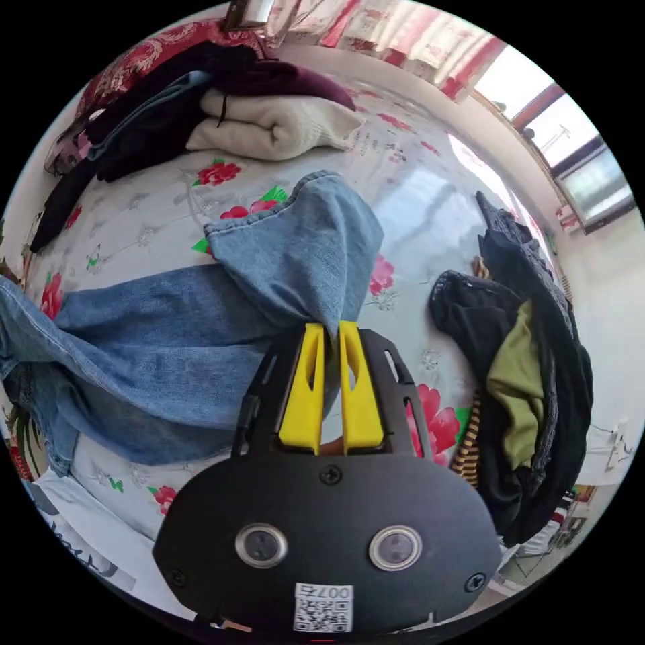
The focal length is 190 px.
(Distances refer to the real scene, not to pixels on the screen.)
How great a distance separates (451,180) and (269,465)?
0.763 metres

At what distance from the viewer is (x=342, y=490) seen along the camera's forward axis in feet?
0.131

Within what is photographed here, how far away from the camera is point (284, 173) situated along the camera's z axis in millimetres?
277

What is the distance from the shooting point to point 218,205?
9.60 inches

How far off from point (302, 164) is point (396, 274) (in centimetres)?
28.4

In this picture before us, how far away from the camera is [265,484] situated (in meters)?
0.041

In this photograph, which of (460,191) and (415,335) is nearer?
(415,335)

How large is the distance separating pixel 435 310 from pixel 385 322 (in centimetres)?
9.5

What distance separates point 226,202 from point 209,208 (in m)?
0.028

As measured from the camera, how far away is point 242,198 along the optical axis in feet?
0.831

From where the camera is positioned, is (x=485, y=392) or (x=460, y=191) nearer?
(x=485, y=392)

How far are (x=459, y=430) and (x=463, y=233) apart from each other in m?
0.436

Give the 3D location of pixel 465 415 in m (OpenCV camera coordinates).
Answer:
(0.260, 0.156, 0.259)

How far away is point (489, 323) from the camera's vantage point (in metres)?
0.254

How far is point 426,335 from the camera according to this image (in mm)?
269

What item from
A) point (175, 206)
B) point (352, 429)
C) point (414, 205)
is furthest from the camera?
point (414, 205)

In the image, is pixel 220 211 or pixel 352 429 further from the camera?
pixel 220 211

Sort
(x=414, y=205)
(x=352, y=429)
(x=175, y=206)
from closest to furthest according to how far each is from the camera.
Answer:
(x=352, y=429) < (x=175, y=206) < (x=414, y=205)

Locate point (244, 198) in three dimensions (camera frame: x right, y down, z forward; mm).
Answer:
(-124, -214, 254)

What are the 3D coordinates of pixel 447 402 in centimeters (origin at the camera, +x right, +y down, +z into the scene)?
(20.9, 12.2, 25.7)

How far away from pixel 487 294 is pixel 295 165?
18.20 inches

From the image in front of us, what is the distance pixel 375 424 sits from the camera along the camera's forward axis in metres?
0.062

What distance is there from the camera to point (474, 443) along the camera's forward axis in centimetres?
23.8
